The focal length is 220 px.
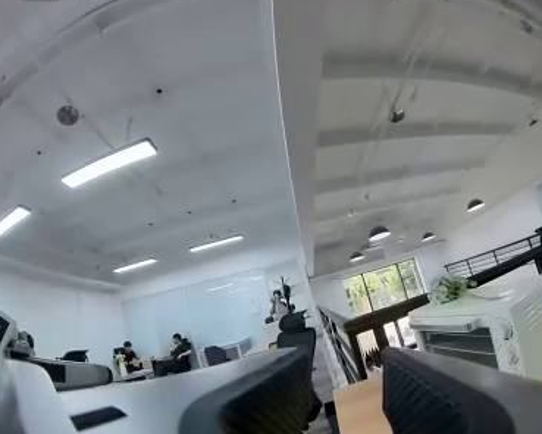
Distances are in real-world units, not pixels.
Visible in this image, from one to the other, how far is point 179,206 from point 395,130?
15.802ft

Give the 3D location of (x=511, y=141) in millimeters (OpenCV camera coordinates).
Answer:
(6137, -2338, 3530)

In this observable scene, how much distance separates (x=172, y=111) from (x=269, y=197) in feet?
9.744

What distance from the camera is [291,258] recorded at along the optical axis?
603.1cm

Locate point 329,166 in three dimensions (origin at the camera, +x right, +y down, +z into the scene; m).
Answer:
(1.206, -1.088, 4.601)

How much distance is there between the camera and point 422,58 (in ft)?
7.203

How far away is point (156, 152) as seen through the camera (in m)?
2.343

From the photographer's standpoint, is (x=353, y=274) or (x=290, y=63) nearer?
(x=290, y=63)

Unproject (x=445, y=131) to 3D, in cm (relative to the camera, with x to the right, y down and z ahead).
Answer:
(345.9, -193.5, 353.5)

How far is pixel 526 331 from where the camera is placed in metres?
0.223

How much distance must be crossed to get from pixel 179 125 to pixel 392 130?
3604 millimetres

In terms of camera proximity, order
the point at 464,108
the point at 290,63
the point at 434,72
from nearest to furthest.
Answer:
the point at 290,63, the point at 434,72, the point at 464,108

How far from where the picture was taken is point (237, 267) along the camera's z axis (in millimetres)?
6165

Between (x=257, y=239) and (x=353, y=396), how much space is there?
5.759 metres

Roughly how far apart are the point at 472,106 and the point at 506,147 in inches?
104.19

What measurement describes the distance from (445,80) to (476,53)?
667mm

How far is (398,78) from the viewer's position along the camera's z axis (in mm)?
2364

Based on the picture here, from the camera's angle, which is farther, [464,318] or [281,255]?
[281,255]

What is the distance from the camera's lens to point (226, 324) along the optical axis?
220.07 inches

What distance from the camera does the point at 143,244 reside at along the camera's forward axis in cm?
647.1

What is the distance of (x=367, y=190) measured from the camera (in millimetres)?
5314

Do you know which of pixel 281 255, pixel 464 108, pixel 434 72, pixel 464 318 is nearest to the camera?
pixel 464 318

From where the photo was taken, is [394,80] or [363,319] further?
[394,80]
